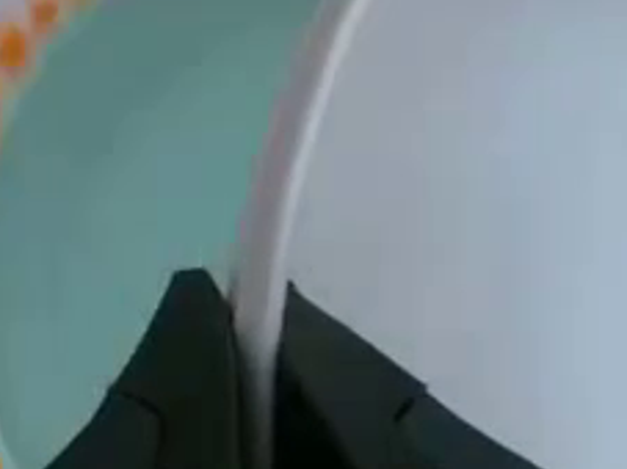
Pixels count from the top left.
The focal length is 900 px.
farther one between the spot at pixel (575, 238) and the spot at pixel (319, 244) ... spot at pixel (575, 238)
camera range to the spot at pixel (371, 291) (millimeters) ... 133
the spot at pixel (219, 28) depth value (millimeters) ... 241
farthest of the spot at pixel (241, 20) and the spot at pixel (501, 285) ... spot at pixel (241, 20)
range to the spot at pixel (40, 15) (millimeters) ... 214
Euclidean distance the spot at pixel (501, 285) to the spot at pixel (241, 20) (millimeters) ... 123
